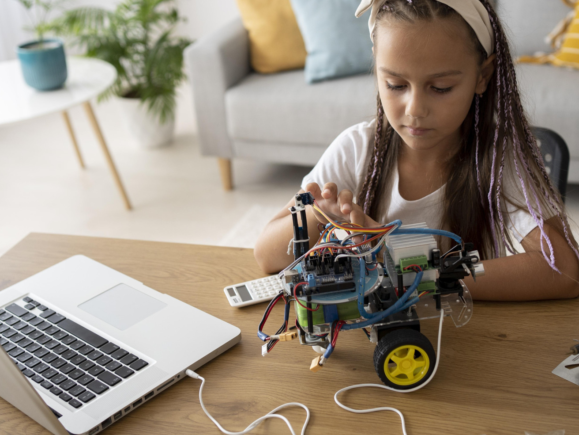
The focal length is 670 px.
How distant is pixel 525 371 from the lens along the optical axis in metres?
0.77

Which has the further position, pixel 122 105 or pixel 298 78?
pixel 122 105

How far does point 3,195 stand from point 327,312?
2.52 m

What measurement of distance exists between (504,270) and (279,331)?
0.31m

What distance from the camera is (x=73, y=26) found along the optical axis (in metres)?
3.04

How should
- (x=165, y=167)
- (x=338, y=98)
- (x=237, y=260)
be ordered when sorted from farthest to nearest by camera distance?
(x=165, y=167) → (x=338, y=98) → (x=237, y=260)

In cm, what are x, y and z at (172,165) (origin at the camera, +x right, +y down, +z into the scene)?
(-53, -24, 308)

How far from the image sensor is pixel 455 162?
3.44 ft

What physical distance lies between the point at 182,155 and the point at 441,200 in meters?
2.27

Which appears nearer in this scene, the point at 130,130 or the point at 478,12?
the point at 478,12

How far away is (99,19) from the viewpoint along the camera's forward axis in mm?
3011

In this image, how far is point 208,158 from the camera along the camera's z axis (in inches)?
124

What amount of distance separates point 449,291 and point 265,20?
2.15 metres

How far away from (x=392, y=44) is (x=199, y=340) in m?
0.46

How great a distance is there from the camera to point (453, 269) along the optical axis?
75cm

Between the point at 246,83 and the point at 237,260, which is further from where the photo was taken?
the point at 246,83

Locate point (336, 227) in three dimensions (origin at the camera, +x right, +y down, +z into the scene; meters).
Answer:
(0.06, 0.01, 0.79)

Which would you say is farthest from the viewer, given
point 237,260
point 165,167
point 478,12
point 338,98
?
point 165,167

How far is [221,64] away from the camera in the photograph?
102 inches

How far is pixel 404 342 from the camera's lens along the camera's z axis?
733 millimetres

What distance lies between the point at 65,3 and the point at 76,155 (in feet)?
3.94

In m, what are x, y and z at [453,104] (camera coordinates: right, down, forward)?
(0.22, -0.15, 0.90)

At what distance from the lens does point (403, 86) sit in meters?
0.91
